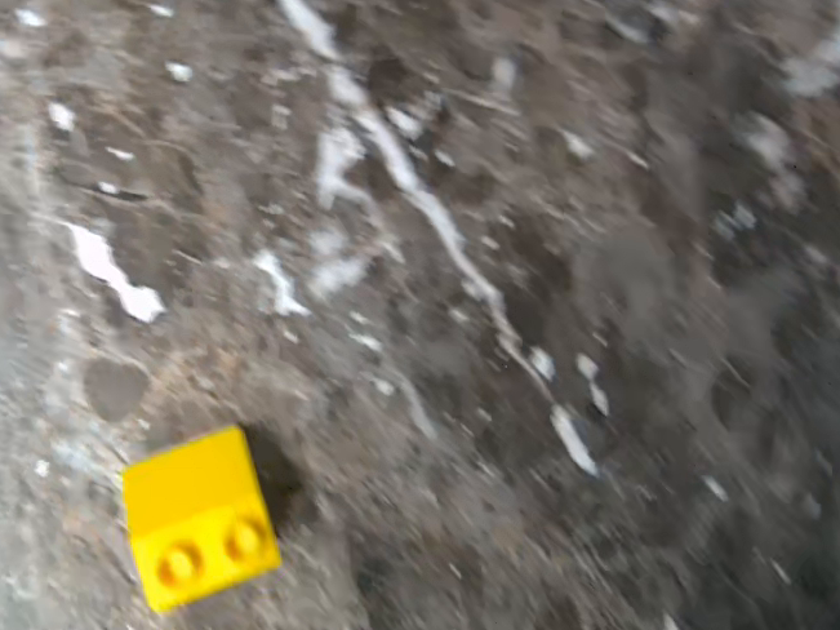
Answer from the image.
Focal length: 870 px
[request] how wide the yellow lego brick is in centimetres? Round it.
[reply] 3
[request] Guess how far the yellow lego brick is from the lens. Use centimetres. Round it.
[reply] 20
